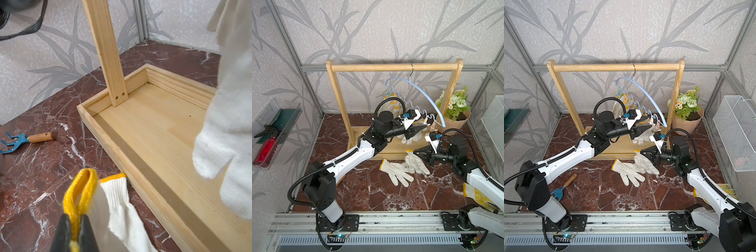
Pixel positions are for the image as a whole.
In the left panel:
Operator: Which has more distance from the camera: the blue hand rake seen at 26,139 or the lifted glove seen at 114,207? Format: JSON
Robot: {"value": "blue hand rake"}
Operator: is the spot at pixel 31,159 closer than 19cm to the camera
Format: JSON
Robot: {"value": false}
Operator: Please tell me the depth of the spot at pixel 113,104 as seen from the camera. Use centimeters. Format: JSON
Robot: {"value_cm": 52.8}
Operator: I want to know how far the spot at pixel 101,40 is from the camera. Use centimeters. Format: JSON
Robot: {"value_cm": 41.4}
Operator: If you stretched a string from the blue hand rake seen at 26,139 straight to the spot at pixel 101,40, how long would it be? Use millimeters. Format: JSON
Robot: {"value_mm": 343}
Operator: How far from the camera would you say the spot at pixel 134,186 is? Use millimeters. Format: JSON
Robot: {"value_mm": 355}
